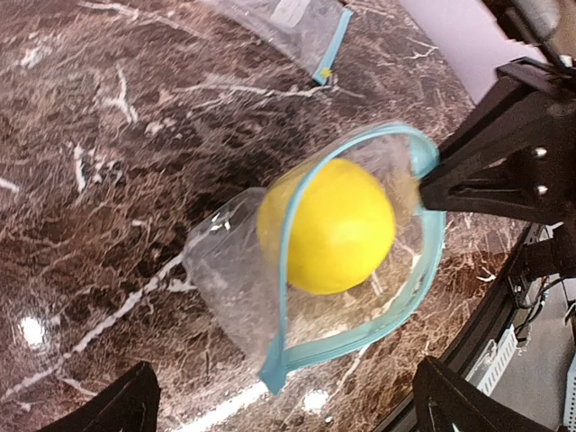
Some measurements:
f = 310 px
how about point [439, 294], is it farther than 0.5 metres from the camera Nope.
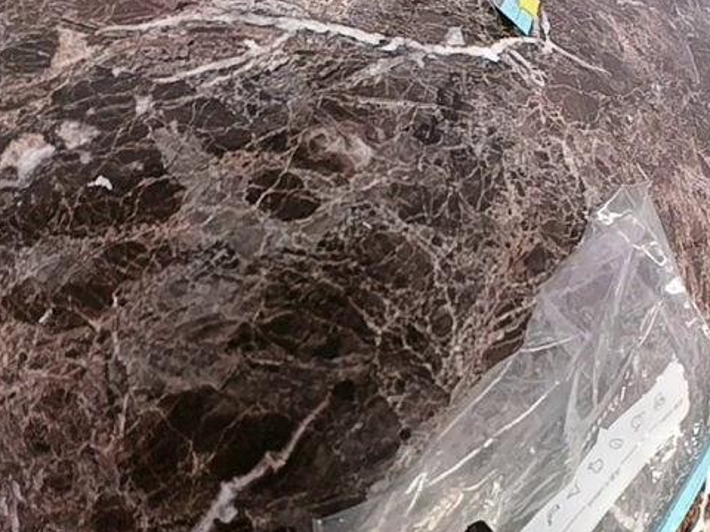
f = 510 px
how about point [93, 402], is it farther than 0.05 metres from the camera Yep.
